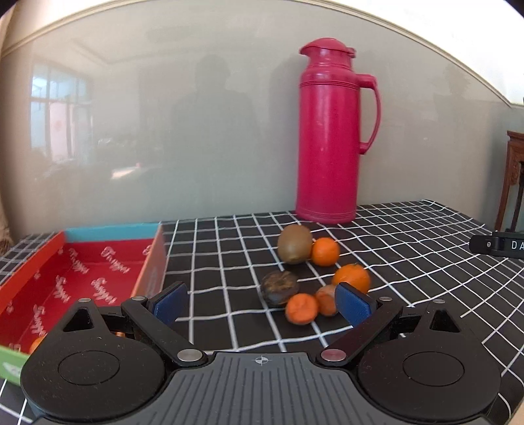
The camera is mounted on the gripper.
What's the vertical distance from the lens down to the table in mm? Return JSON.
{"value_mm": 169}
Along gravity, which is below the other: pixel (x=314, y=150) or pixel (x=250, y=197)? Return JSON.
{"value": "pixel (x=250, y=197)"}
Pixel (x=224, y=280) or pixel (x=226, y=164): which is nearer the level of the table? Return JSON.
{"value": "pixel (x=224, y=280)"}
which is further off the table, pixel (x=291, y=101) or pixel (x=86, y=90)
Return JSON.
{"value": "pixel (x=86, y=90)"}
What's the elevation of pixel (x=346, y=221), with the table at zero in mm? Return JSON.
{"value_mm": 0}
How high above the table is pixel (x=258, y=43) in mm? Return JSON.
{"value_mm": 382}
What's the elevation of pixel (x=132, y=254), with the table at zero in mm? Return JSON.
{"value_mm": 17}
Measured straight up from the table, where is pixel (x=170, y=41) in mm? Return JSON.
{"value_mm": 392}
